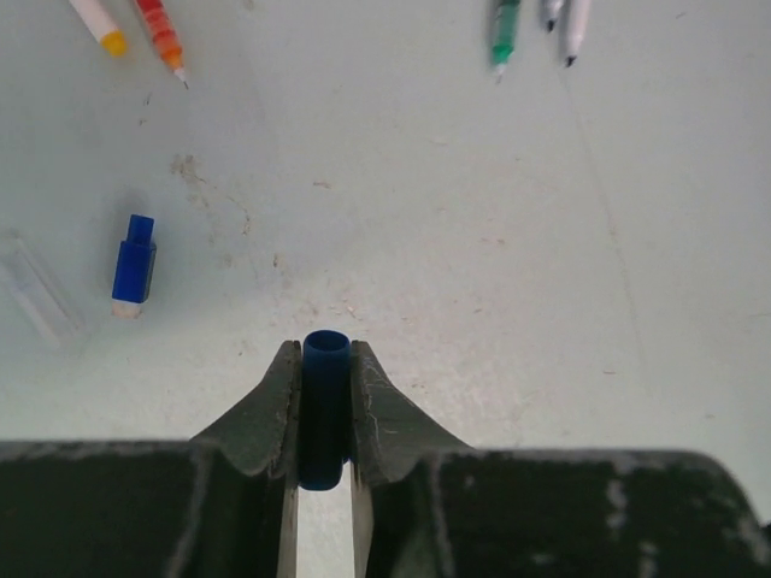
How far is the green pen from where the fingertips are? Reply in plain English. Something like 15.5cm.
How far is the stubby blue pen cap seen at 133,273 from where the fingertips are? Reply in plain English. Something like 9.3cm.
